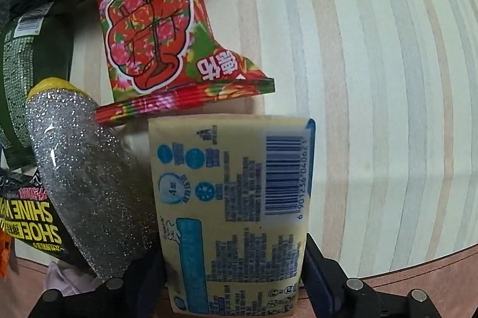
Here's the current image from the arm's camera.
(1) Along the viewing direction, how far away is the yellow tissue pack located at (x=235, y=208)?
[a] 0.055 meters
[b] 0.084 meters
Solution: b
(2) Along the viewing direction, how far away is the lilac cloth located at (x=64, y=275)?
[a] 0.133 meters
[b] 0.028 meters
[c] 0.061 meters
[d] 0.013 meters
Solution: a
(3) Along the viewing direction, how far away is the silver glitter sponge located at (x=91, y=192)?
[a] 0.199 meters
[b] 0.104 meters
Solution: b
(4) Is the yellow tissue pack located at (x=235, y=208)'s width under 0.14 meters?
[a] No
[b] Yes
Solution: b
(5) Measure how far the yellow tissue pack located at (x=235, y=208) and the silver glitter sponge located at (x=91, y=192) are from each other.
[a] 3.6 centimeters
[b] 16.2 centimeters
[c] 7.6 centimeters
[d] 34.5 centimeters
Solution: c
